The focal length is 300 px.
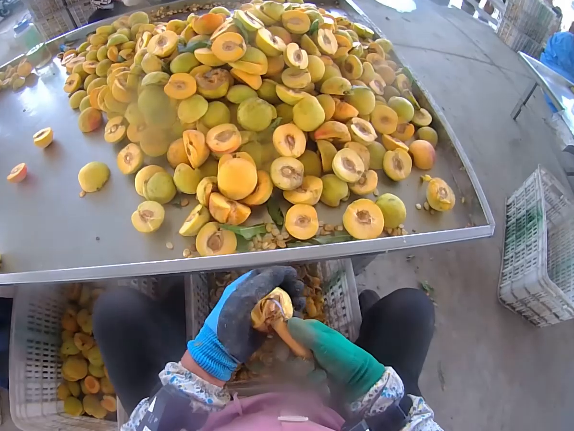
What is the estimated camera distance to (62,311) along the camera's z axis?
0.679m

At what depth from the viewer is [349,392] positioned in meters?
0.318

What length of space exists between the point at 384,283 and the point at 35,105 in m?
1.316

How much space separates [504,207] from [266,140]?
3.813ft

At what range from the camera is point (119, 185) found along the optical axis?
54.5 cm

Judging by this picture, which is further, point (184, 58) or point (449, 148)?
point (449, 148)

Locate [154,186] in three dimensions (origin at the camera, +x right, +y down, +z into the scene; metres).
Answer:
(-0.236, -0.056, 0.492)

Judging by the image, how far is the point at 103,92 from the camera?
545 mm

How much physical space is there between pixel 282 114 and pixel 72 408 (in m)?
0.974

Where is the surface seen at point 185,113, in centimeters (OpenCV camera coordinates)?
(-17.8, -19.0, 49.7)

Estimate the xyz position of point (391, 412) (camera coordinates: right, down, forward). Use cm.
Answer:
(14.5, 23.7, 29.7)

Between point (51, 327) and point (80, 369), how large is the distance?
15.2 centimetres

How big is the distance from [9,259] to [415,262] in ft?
3.796

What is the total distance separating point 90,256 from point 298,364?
418 mm

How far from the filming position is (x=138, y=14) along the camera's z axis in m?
0.714

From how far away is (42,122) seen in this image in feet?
2.142

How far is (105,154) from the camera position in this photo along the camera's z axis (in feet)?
1.905

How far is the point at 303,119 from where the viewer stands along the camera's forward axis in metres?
0.519

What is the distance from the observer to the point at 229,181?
49.0 cm
